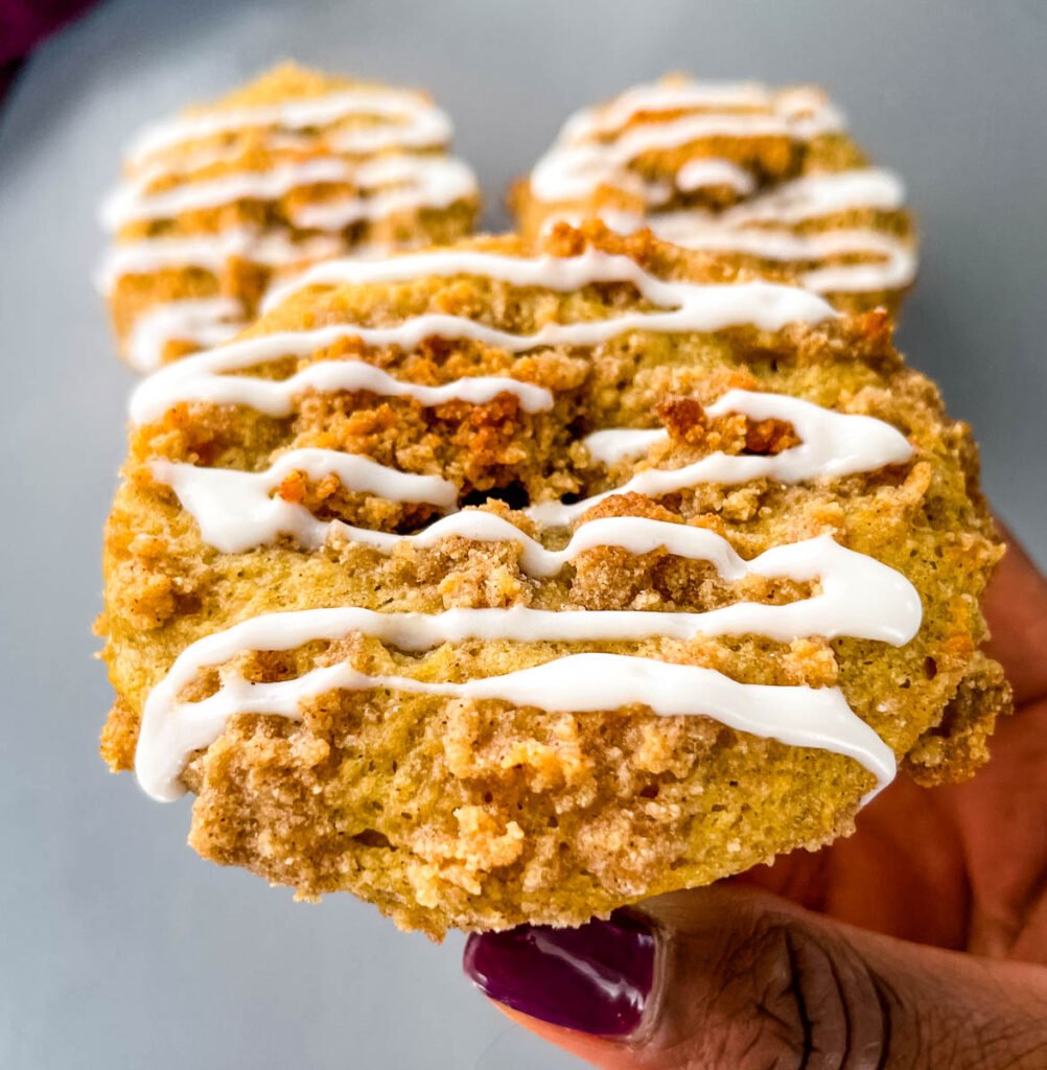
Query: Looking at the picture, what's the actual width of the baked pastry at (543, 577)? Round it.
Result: I'd put it at 7 cm.
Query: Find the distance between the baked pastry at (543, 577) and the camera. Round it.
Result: 12 cm, roughly.
